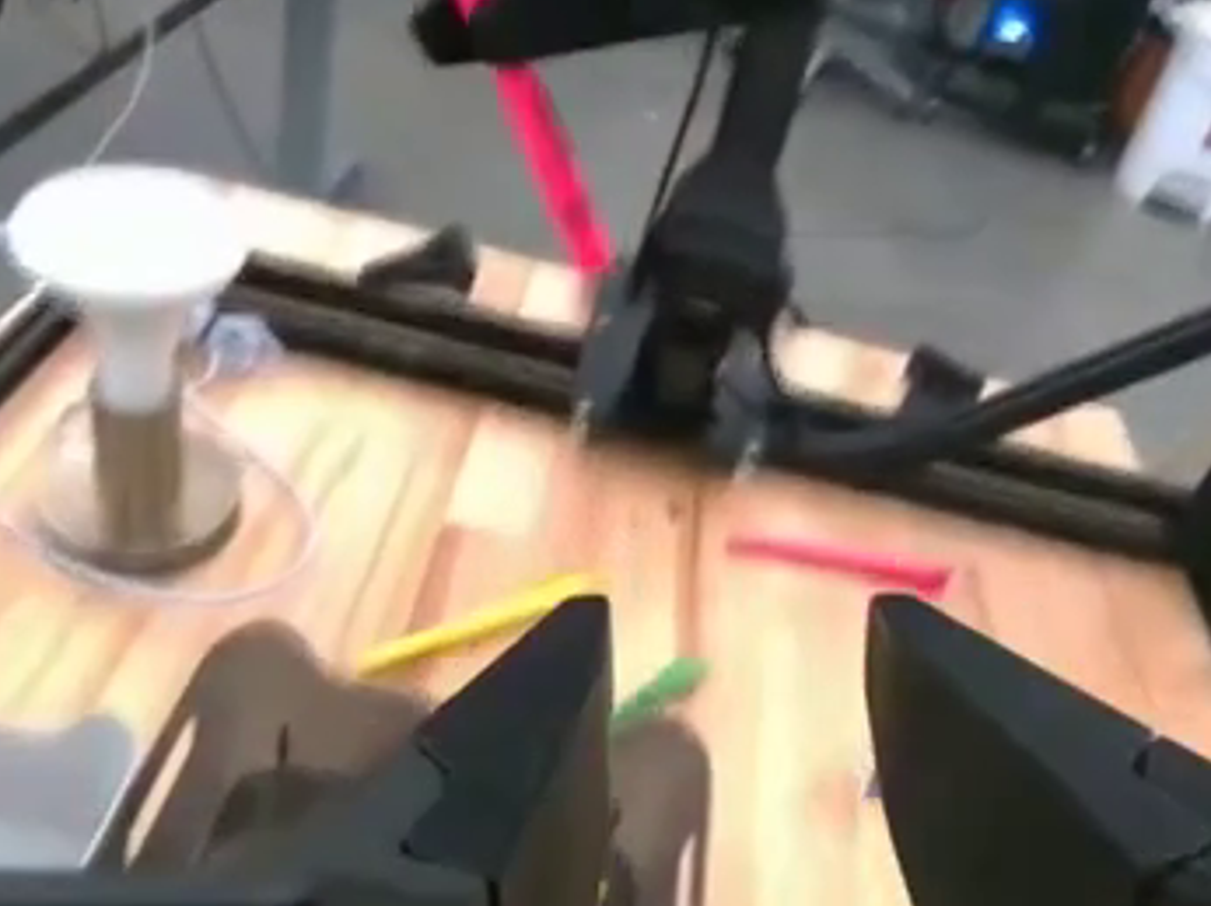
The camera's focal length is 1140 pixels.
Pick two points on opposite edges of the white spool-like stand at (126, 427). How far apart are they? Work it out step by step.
Actual size ≈ 19.1 cm
Opposite edges: (126, 166), (126, 571)
Size in the image = 571 − 166 = 405 px
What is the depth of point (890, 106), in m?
4.069
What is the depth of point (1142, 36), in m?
3.886
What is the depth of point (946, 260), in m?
3.174
